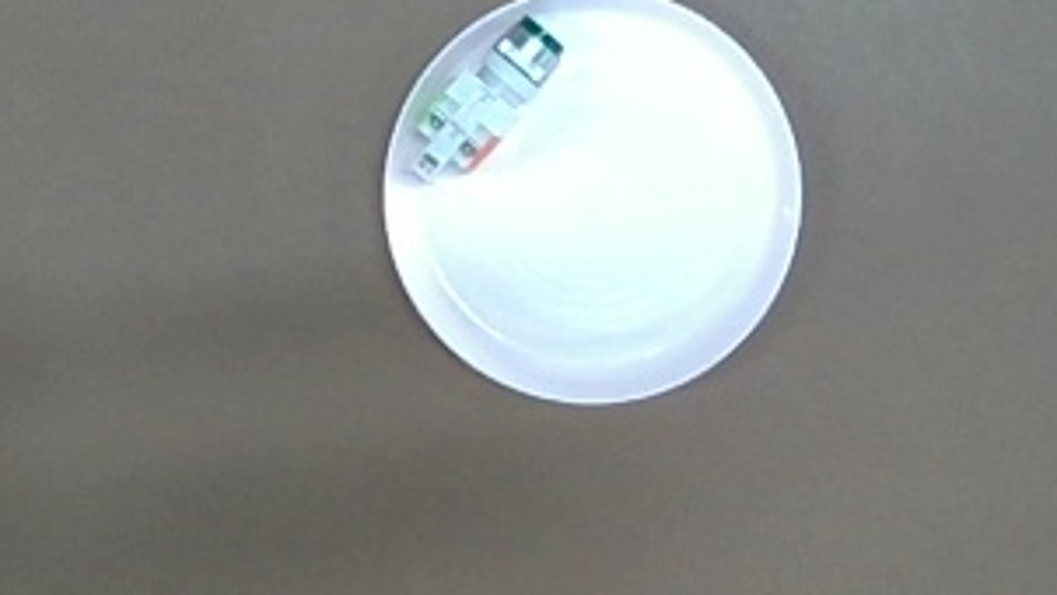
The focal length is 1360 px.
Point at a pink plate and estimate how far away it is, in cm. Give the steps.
Location: (659, 292)
Edges: (383, 196), (803, 196)
Span in the image = 803 - 383 = 420 px
True span ≈ 18.6 cm
Depth = focal length · true span / span in the image = 1360 · 18.6 / 420 = 60.2 cm
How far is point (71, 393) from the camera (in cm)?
63.3
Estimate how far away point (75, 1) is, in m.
0.614
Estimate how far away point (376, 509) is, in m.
0.636
